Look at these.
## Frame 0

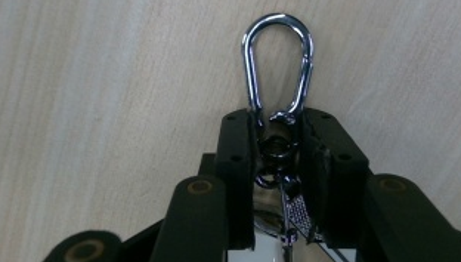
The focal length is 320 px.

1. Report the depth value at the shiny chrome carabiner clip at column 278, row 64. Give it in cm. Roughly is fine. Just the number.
10
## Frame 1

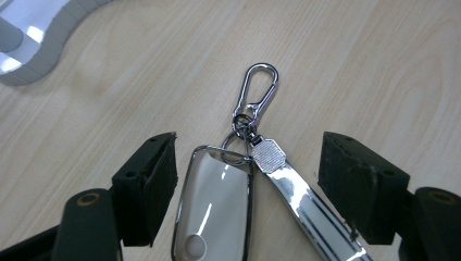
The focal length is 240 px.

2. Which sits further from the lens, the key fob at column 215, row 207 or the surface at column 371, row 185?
key fob at column 215, row 207
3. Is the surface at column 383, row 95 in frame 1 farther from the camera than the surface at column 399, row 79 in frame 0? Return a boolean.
true
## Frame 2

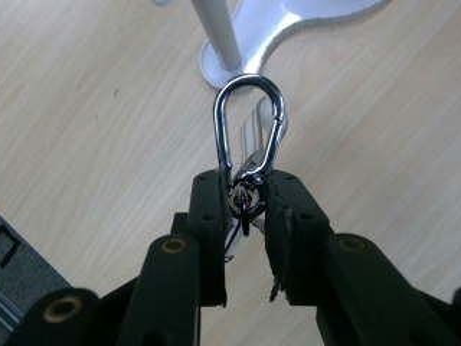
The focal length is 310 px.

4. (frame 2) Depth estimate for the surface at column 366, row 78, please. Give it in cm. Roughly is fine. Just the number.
29
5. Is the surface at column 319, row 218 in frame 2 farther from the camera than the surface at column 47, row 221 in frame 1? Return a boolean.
false
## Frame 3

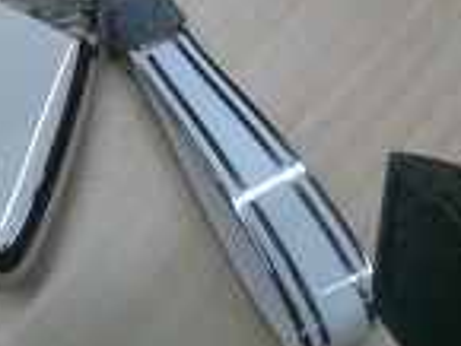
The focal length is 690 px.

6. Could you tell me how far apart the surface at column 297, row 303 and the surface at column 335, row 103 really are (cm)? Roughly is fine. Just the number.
6
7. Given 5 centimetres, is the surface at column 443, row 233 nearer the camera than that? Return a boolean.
false
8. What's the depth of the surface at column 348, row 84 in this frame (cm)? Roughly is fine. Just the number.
17
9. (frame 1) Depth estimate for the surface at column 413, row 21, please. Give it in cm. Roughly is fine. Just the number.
16
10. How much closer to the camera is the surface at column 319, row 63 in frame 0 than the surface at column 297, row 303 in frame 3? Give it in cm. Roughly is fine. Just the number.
2
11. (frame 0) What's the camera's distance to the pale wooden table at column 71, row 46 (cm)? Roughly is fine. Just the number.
11
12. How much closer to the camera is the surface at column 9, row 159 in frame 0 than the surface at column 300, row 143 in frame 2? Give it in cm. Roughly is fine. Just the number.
18
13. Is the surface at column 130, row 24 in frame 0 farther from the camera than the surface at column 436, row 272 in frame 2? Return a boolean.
false
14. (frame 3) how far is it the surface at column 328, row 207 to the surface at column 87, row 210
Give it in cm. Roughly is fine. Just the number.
5
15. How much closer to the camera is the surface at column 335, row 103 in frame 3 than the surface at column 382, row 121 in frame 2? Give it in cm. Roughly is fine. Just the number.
12
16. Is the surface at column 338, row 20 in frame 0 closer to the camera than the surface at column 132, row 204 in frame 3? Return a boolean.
true
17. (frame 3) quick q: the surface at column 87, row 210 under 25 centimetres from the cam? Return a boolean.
true
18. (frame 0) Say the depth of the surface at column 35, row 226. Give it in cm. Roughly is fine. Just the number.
13
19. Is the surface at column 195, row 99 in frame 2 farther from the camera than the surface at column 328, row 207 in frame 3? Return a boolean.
true
